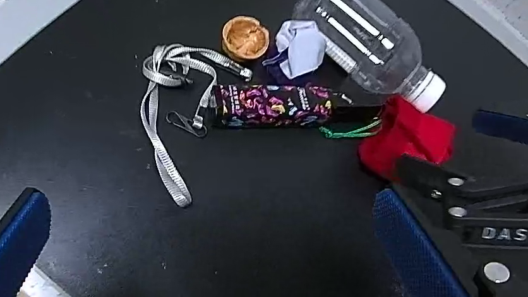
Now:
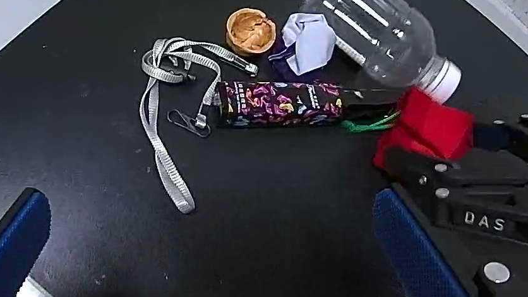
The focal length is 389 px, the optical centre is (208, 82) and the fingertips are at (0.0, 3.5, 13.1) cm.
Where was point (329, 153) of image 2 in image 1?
[321, 155]
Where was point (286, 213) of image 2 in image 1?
[279, 209]
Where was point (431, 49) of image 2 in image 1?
[417, 58]
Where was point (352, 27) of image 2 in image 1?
[342, 35]
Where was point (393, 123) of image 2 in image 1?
[379, 128]
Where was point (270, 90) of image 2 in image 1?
[263, 92]
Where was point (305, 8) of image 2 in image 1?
[297, 15]
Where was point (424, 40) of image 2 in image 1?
[410, 49]
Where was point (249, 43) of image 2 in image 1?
[244, 49]
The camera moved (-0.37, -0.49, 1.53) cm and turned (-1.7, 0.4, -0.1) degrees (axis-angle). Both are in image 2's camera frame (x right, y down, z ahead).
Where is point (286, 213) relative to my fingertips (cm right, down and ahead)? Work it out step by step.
Same point in image 1: (279, 209)
Lens distortion: small
With the camera's turn undone = (279, 209) rotated by (1.7, -0.4, 0.1) degrees = (275, 196)
Parallax in y = 196 - 213 = -17 px
Pixels from centre = 196 - 82 = 114 px
Depth = (focal length * move down - pixels from centre * move ahead) / parallax = (389 * (-0.49) - 114 * 1.53) / (-17) = (-190.61 - 174.42) / (-17) = -365.03 / (-17) = 21.5 cm
Right of the camera ~ 4.6 cm
Down from the camera ~ 7.7 cm
From the fingertips = (right, down, depth) - fingertips = (4.6, 7.7, 21.5) - (0.0, 3.5, 13.1) = (4.6, 4.2, 8.4) cm
Is that point where the fingertips would close? no
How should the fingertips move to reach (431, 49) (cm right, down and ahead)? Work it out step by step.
Same point in image 1: (417, 58)
Lens distortion: too large to triangulate
Depth by eye ~ 24.9 cm
Right of the camera ~ 16.3 cm
Down from the camera ~ -2.4 cm
From the fingertips = (right, down, depth) - fingertips = (16.3, -2.4, 24.9) - (0.0, 3.5, 13.1) = (16.3, -5.9, 11.8) cm
Is that point where the fingertips would close? no
